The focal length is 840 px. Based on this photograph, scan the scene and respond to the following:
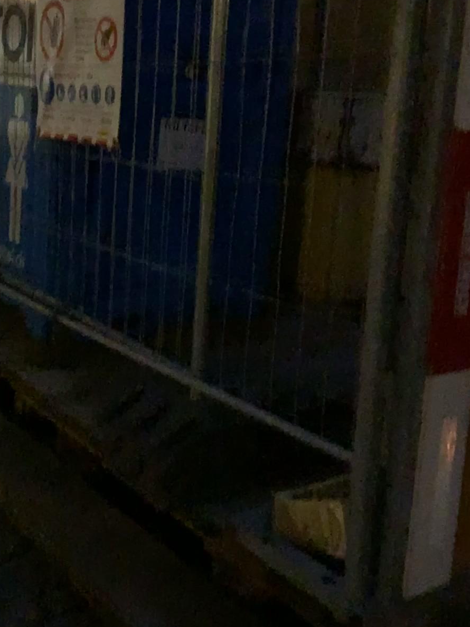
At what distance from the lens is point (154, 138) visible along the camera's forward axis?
251cm

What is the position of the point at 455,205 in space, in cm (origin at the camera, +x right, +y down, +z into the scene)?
(45, -22, 174)

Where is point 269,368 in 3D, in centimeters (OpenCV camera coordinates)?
(12, 19, 307)

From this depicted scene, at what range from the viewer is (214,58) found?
2253 millimetres

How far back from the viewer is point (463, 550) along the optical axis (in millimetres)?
2049

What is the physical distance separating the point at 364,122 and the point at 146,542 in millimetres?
2417

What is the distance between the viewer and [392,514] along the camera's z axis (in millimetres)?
1885

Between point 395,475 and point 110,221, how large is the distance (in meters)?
1.60

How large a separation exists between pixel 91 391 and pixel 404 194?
1591 millimetres

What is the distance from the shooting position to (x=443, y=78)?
1.64m

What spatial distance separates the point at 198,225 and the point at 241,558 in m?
0.90

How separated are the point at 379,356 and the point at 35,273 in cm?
201

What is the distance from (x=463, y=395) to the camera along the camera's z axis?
188 centimetres

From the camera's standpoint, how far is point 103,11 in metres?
2.61

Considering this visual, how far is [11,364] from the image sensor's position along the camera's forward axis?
335 cm

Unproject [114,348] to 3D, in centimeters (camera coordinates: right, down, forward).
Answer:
(-40, 12, 282)

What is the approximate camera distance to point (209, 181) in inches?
91.3
